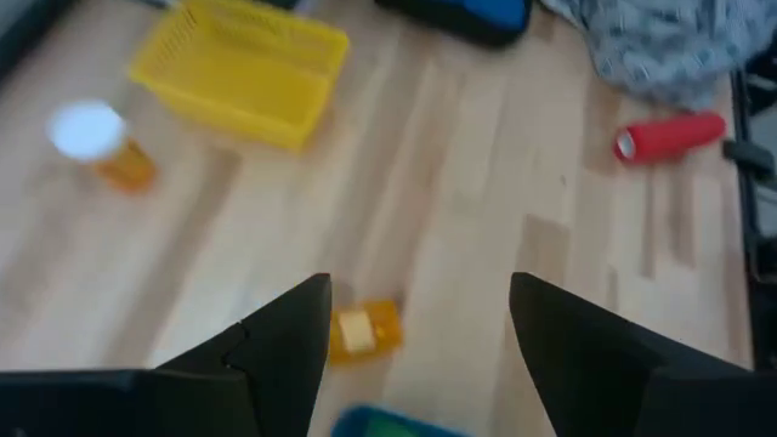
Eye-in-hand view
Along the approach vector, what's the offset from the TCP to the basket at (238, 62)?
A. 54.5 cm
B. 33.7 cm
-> B. 33.7 cm
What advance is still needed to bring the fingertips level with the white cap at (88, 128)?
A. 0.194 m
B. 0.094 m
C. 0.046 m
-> A. 0.194 m
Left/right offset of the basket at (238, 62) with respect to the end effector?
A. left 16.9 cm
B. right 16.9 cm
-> A. left 16.9 cm
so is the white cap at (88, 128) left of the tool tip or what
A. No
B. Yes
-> B. Yes
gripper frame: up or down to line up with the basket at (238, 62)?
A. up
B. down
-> A. up
